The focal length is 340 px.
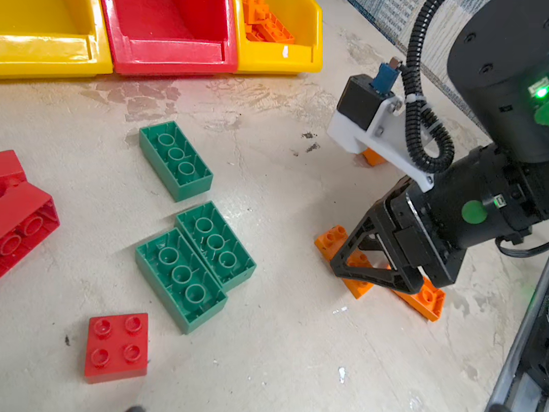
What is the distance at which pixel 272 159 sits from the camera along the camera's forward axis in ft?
1.203

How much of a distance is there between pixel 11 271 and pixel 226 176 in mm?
168

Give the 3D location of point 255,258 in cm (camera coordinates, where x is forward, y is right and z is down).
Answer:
(29.3, -1.5, 4.2)

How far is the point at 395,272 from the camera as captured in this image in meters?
0.244

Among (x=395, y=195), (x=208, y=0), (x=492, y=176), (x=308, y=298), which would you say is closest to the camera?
(x=492, y=176)

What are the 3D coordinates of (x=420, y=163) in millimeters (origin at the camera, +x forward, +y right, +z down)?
(220, 99, -27)

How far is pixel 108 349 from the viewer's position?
20.8 centimetres

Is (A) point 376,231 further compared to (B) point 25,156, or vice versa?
(B) point 25,156

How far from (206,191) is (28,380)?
0.168 meters

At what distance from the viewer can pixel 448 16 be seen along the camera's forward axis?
2.001 feet

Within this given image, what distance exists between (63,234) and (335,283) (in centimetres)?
21.1

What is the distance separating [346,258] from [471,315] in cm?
16.7

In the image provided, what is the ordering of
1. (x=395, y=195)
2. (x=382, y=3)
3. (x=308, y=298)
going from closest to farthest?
(x=395, y=195) < (x=308, y=298) < (x=382, y=3)

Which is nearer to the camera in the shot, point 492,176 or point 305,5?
point 492,176

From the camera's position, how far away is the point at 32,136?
0.977 ft

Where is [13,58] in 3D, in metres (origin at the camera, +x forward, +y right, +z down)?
(0.293, -0.196, -0.105)

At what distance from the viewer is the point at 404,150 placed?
0.232 m

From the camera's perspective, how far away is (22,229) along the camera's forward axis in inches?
9.27

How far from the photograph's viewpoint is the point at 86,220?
27.1cm

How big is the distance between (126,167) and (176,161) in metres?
0.044

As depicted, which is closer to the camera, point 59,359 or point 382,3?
point 59,359

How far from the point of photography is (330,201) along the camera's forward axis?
0.358 metres

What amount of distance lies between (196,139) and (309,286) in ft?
0.567
